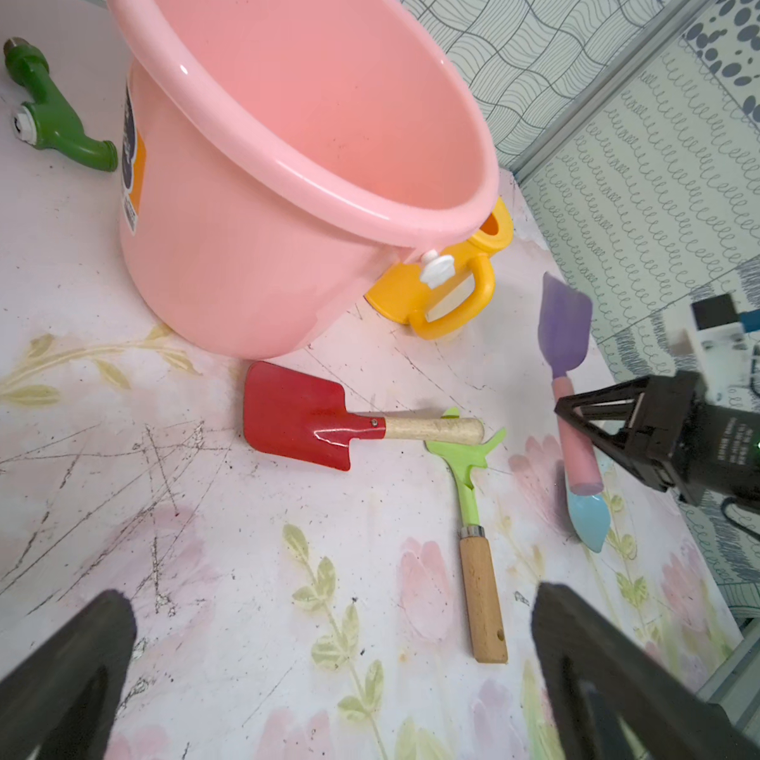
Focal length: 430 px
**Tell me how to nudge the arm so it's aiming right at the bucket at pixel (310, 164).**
0.009 m left and 0.080 m up.

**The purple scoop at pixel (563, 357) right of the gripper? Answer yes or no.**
Yes

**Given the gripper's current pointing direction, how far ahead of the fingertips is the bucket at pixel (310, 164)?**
Roughly 0.108 m ahead of the tips.

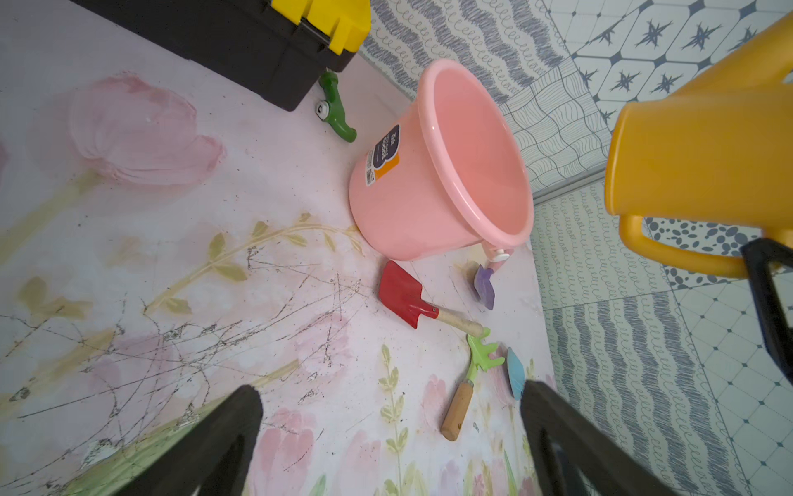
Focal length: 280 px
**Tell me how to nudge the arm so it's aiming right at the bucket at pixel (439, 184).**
0.045 m right and 0.014 m up.

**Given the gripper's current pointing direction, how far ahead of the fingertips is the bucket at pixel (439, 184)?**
Roughly 0.195 m ahead of the tips.

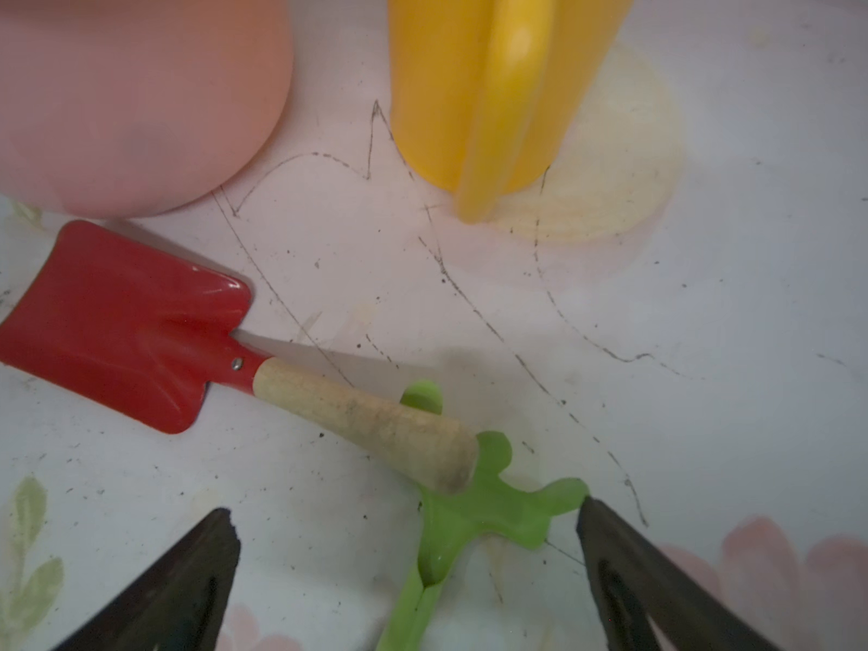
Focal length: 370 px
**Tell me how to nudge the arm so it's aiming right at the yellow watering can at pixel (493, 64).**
0.022 m right and 0.100 m up.

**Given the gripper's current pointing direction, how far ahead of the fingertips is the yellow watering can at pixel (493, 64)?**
Roughly 0.049 m ahead of the tips.

